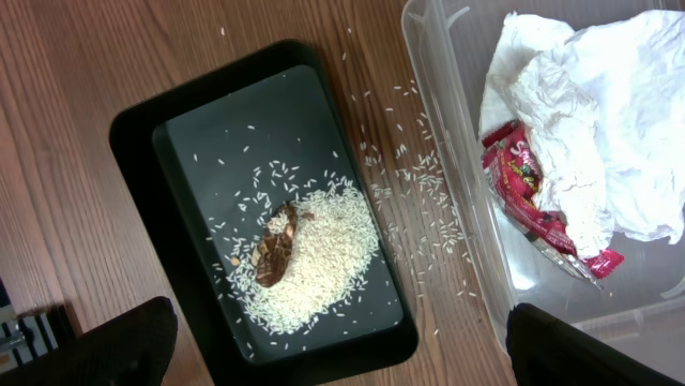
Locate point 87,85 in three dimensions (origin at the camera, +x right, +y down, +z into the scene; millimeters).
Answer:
(-239, -101, 319)

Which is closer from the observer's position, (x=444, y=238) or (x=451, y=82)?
(x=451, y=82)

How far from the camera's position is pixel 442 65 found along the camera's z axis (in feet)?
0.916

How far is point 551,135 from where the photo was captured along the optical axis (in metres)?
0.245

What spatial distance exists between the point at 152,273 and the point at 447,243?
28.5 centimetres

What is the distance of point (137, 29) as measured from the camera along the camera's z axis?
0.306m

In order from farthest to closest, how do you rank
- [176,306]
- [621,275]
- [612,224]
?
[176,306]
[621,275]
[612,224]

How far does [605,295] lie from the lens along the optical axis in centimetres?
29.6

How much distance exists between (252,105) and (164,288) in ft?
0.657

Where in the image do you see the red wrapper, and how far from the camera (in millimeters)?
[530, 193], 272 millimeters

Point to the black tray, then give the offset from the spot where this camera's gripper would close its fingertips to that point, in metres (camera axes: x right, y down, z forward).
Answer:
[194, 140], offset (-0.135, -0.082, 0.218)

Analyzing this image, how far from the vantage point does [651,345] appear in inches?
11.81

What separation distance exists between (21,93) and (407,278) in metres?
0.402

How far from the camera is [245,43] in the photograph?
298mm

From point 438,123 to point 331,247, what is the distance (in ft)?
0.462

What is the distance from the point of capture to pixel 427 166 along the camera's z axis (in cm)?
29.8

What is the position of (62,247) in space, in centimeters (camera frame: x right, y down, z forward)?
(-28.5, 5.3, 34.7)

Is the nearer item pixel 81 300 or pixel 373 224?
pixel 373 224

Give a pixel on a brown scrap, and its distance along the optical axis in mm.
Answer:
(276, 249), 296 mm

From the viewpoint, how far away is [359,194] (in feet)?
0.999
